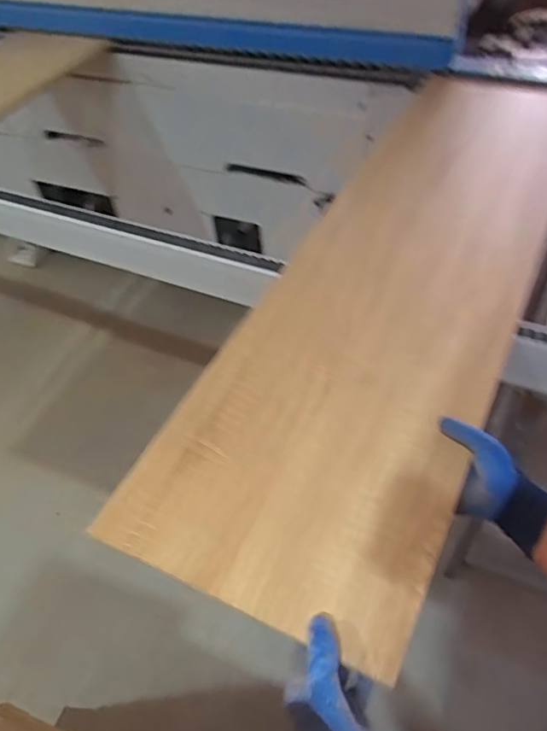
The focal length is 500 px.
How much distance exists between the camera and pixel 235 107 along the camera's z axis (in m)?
1.587

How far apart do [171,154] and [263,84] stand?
47.3cm

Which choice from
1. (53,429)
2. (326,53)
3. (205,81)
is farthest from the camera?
(53,429)

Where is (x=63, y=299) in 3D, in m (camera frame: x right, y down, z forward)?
(-0.849, -0.247, 2.118)

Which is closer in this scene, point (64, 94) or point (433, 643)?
point (433, 643)

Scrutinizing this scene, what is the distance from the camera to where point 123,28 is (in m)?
1.531

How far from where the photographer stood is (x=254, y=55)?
1407mm

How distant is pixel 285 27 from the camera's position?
1.375 m

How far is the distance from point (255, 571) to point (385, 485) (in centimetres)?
17.8

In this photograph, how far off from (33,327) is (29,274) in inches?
22.93

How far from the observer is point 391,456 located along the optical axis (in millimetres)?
589

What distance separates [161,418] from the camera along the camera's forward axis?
6.577ft

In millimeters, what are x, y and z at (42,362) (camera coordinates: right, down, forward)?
(-900, 7, 2004)

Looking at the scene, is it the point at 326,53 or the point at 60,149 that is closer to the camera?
the point at 326,53

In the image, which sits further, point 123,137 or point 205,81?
point 123,137

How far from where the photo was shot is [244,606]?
48.9 centimetres

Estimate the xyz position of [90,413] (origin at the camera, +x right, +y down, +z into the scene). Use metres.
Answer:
(-0.739, 0.211, 2.037)

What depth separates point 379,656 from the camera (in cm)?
44.2

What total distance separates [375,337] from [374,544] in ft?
0.995

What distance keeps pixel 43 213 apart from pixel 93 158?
3.305 ft

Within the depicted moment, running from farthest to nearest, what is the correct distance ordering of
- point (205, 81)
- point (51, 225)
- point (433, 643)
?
point (205, 81) > point (433, 643) > point (51, 225)

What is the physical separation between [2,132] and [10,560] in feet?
4.828

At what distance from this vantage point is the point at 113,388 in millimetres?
2024
